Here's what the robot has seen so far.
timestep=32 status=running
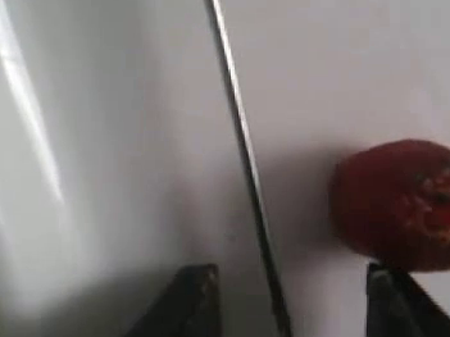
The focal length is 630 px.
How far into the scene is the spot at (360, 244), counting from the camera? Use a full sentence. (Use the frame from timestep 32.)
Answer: The spot at (360, 244) has a depth from the camera of 4.5 in.
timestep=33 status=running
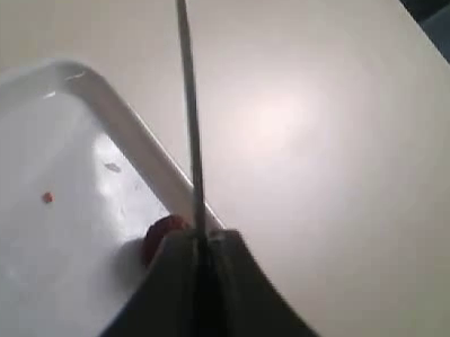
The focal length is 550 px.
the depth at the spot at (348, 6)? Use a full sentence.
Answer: The picture puts the spot at (348, 6) at a depth of 25.1 in.
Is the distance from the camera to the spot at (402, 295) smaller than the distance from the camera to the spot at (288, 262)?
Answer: no
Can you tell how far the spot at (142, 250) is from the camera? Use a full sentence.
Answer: The depth at the spot at (142, 250) is 10.9 in.
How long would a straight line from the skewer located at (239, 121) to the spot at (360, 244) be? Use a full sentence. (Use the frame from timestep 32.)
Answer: The segment joining the skewer located at (239, 121) and the spot at (360, 244) has a length of 1.3 in.
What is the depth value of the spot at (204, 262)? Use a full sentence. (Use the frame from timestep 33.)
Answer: The spot at (204, 262) appears at a camera distance of 4.0 in.
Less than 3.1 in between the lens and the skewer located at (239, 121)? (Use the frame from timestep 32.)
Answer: no
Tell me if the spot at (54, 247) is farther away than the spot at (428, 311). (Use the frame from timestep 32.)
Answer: yes
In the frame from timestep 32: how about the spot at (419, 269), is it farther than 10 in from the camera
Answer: no
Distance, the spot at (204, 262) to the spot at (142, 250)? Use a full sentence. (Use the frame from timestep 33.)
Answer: In the real scene, the spot at (204, 262) and the spot at (142, 250) are separated by 7.1 in, point to point.
